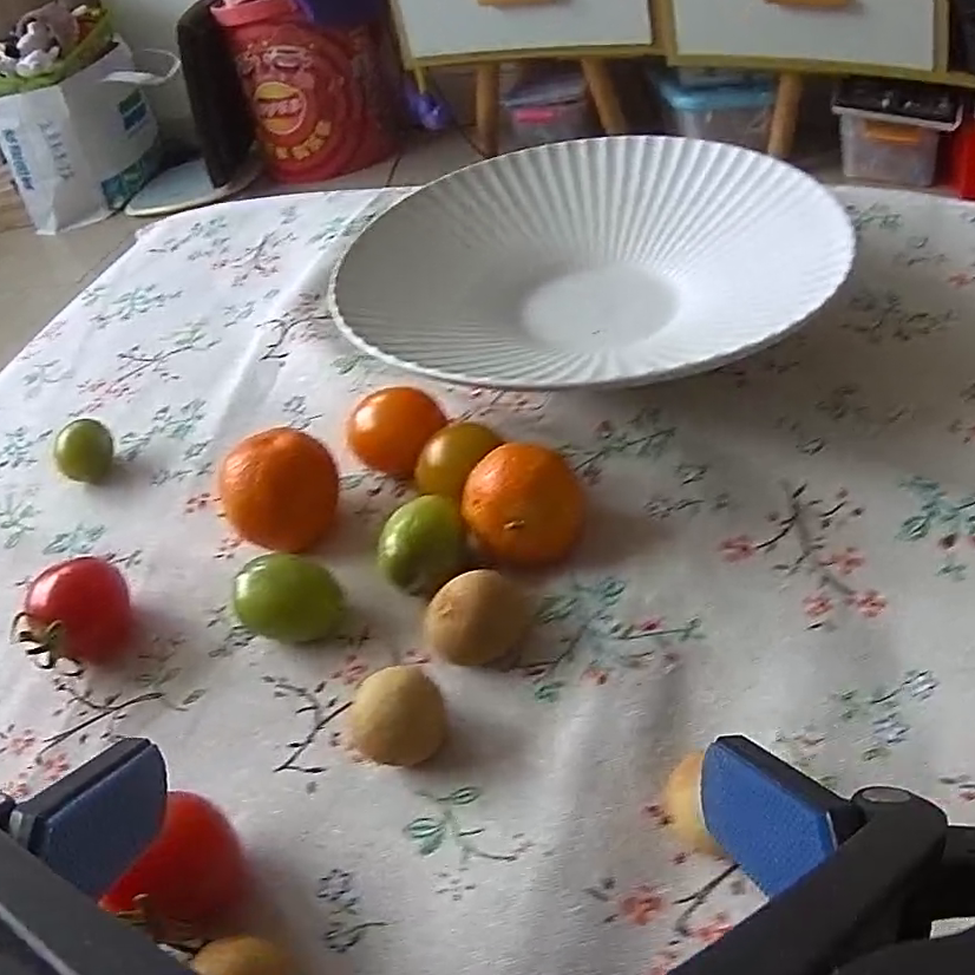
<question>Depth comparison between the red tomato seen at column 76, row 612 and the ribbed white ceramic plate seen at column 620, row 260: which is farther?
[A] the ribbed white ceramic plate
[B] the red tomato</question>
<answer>A</answer>
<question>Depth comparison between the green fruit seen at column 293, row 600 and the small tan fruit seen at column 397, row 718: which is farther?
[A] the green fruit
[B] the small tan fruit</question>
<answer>A</answer>
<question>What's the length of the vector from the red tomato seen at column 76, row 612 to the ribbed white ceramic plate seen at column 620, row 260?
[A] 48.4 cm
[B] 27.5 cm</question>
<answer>B</answer>
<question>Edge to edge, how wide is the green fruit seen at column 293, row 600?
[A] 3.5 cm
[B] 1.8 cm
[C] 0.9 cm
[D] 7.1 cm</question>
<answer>A</answer>
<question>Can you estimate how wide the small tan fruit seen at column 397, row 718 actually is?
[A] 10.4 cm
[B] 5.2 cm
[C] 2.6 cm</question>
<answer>C</answer>
